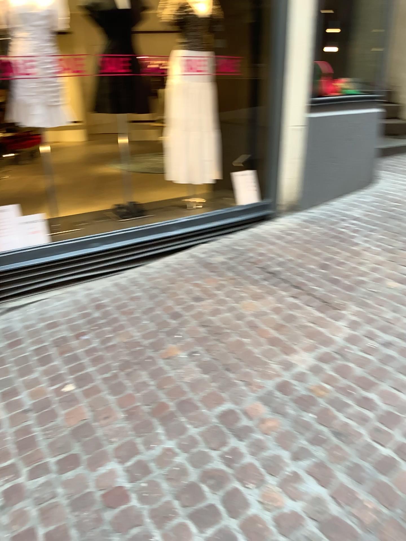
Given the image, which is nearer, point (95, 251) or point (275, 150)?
point (95, 251)

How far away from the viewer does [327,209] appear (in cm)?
418

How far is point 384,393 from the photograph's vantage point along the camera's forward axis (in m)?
2.00

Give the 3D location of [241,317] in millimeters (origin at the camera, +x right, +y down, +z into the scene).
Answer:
(232, 312, 2678)

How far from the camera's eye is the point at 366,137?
452 centimetres

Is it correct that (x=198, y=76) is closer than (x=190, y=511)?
No

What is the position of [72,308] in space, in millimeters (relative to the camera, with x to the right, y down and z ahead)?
(-849, 287, 2932)

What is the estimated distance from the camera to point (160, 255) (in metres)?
3.58

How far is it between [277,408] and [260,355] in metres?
0.39

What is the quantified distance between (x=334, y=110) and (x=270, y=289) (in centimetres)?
219

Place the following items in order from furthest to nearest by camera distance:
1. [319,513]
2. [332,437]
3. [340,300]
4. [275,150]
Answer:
1. [275,150]
2. [340,300]
3. [332,437]
4. [319,513]

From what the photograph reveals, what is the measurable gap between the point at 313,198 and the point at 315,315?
1935mm

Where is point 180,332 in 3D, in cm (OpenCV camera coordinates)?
(-13, 39, 260)

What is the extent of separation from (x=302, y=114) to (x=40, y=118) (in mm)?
2233

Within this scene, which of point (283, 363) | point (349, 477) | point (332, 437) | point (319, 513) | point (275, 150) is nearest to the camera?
point (319, 513)

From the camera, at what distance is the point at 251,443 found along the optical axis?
1.83m

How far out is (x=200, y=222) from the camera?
3.82 meters

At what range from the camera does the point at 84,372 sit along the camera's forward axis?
2.33 m

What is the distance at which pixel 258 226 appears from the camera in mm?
3963

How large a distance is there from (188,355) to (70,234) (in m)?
1.51

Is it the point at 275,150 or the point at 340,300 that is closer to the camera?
the point at 340,300

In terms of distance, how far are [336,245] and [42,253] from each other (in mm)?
2167

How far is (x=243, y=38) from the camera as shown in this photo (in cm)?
392
